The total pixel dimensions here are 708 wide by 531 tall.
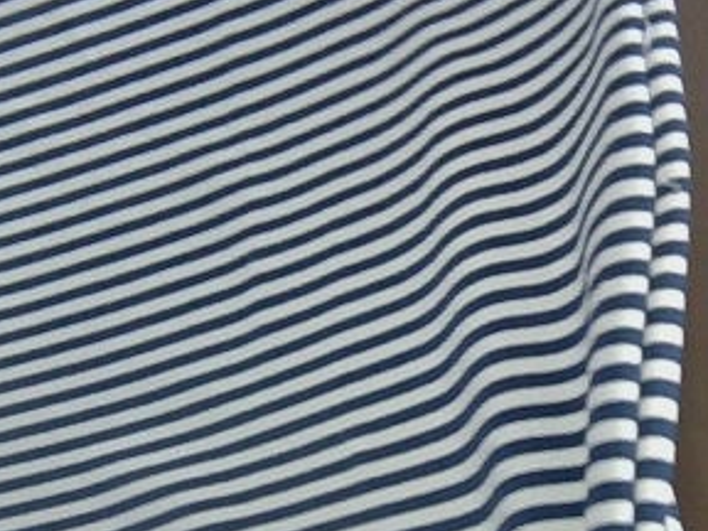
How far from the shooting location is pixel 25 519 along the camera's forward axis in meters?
0.272

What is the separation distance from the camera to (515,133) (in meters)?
0.259

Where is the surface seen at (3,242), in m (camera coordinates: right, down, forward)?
(-0.089, -0.005, 0.313)

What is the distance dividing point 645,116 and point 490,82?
45 mm

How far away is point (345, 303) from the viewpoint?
0.261 meters

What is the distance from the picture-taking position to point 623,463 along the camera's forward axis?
19.4 centimetres

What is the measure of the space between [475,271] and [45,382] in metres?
0.112

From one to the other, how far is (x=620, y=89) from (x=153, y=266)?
121mm

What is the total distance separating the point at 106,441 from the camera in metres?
0.272

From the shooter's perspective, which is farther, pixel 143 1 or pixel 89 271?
pixel 143 1

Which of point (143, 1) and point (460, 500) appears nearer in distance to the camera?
point (460, 500)

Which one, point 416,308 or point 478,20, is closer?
point 416,308

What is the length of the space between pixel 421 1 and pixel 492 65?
3.2 cm

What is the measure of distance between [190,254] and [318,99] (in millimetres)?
50

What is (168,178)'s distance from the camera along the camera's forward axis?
0.987ft

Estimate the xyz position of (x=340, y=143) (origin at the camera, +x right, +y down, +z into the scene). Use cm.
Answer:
(-0.3, -2.9, 28.3)

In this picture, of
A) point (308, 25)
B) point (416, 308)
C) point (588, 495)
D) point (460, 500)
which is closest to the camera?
point (588, 495)

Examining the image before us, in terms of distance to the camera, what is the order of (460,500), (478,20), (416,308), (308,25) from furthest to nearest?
(308,25) > (478,20) > (416,308) > (460,500)

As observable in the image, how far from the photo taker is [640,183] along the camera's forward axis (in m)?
0.229

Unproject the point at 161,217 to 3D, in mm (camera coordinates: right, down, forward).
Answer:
(-47, -11, 296)

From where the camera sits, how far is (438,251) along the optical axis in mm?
254

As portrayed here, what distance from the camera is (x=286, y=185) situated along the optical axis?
0.284 metres
